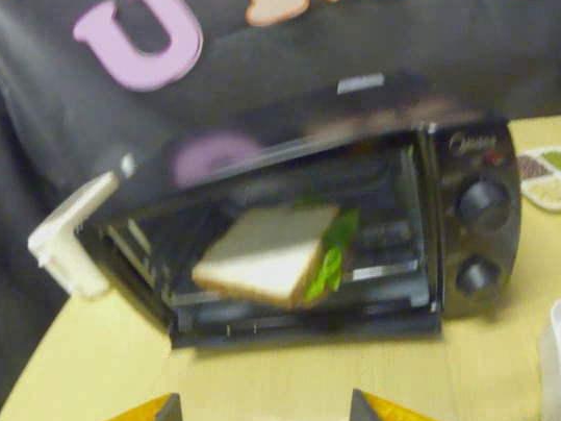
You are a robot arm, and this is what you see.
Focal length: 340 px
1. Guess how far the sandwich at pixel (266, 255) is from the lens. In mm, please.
Roughly 277 millimeters.
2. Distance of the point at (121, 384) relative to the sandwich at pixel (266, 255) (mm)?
256 millimeters
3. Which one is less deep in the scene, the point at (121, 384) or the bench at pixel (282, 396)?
It looks like the bench at pixel (282, 396) is nearer.
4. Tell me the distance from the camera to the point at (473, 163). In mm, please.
I'd estimate 173 millimeters.
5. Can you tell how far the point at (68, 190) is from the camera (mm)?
Depth: 844 millimeters.
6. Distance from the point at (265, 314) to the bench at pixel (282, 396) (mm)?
Close to 90 millimeters.
